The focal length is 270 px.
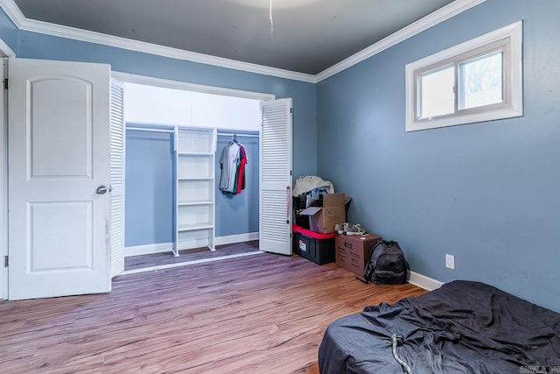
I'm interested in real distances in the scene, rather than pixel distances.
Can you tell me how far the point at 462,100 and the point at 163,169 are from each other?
3.81m

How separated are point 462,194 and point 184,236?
3.66 m

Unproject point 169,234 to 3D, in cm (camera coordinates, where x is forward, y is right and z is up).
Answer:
(409, -169, -72)

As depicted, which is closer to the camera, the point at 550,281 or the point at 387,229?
the point at 550,281

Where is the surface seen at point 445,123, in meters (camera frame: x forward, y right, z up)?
(2.49, 1.54, 0.59)

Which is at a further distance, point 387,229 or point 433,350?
point 387,229

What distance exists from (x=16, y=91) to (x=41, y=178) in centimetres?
80

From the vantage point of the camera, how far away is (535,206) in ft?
6.32

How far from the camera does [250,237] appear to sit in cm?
473

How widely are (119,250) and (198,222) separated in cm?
130

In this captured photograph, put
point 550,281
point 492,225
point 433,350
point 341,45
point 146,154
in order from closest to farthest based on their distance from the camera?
point 433,350 → point 550,281 → point 492,225 → point 341,45 → point 146,154

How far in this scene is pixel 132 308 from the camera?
7.59 feet

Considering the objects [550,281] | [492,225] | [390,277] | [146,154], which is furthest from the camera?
[146,154]

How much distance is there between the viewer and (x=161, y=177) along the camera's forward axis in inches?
159

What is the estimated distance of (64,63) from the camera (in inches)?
98.0

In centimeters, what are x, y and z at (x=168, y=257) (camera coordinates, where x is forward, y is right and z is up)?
(372, -155, -98)

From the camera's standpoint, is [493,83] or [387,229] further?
[387,229]

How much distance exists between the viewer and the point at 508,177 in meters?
2.07

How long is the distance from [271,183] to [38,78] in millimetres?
2702

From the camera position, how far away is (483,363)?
1.30 meters

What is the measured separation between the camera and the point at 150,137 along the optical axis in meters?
3.95

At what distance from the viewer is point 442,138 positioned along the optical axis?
8.30 ft

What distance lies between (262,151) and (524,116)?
9.38 ft
